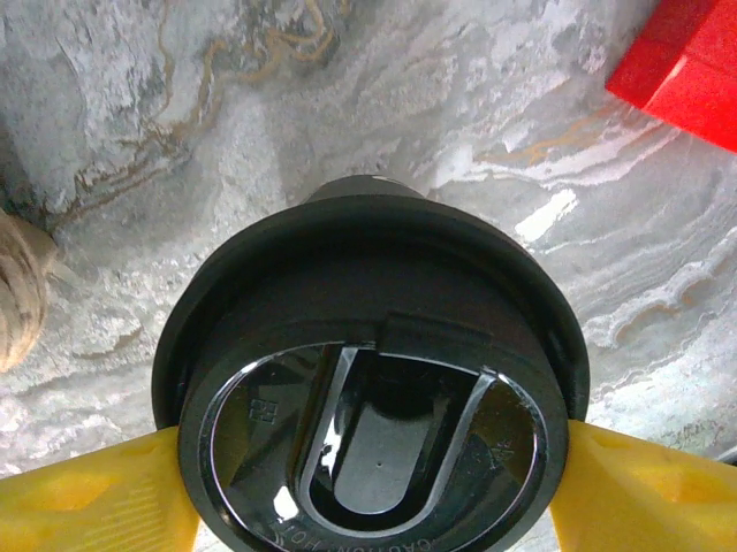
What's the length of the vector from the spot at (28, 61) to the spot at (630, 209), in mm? Just about 242 mm.
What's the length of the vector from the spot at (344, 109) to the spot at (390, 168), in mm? Just about 29 mm.
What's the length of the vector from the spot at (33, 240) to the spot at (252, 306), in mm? Just about 149 mm.
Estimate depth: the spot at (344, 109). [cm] 17.1 cm, roughly.
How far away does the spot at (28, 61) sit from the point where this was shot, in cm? I'd estimate 16.3 cm.
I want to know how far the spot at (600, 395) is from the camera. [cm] About 22.8 cm from the camera.
